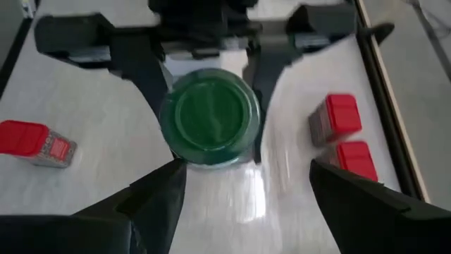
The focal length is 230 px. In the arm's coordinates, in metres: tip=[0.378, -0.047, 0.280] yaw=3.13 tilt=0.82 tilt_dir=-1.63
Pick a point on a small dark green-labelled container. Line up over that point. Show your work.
Small dark green-labelled container: at (210, 108)
Where the gripper would land: (223, 217)
Error right in the image ~ -0.020 m
Error up in the image ~ 0.023 m
Image right, in the arm's axes = (cos(yaw), sin(yaw)) = (cos(3.13), sin(3.13)) = (-1.000, 0.012)
Image up, in the arm's axes = (-sin(yaw), cos(yaw)) = (-0.012, -1.000)
Move = error right * image right + error up * image up = -0.020 * (-1.000, 0.012) + 0.023 * (-0.012, -1.000) = (0.020, -0.023) m
Target = tip + move = (0.378, -0.047) + (0.020, -0.023) = (0.398, -0.070) m
Distance to move = sqrt(0.020**2 + (-0.023)**2) = 0.030 m
Lined up already (within 0.02 m)? 0.030 >= 0.02, so no
